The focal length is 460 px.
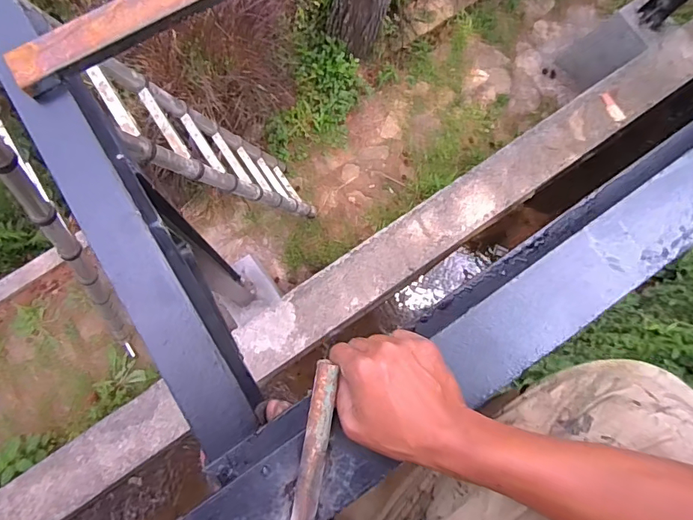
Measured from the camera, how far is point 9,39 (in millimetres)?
619

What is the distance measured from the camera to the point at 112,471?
7.442 feet

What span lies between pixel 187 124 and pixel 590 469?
181.5cm

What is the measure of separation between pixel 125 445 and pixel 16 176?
1832mm

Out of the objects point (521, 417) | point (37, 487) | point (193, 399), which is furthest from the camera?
point (37, 487)

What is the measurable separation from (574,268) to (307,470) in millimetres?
316

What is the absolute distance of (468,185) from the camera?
2.74 meters

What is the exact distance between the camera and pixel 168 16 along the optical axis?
0.60m

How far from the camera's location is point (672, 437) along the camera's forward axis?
361 mm

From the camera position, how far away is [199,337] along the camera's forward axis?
56.7 centimetres

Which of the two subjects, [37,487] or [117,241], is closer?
[117,241]

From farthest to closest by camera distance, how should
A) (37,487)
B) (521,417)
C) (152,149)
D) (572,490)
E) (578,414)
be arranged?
(37,487) > (152,149) > (521,417) > (578,414) > (572,490)

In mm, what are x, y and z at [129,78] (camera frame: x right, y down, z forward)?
(-743, -619, 1456)

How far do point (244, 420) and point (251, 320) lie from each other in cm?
193.7

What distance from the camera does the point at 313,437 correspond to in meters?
0.40

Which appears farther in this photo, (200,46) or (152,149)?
(200,46)

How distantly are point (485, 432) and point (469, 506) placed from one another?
0.317ft

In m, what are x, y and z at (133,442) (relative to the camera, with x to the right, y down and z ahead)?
(-1.120, 0.951, 2.308)

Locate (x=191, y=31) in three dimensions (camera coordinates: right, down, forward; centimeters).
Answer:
(-82.6, -120.8, 228.0)

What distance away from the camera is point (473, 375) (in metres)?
0.44

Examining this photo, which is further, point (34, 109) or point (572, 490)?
point (34, 109)

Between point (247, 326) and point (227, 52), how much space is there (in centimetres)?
153.4

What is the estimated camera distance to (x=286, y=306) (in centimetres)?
250.2
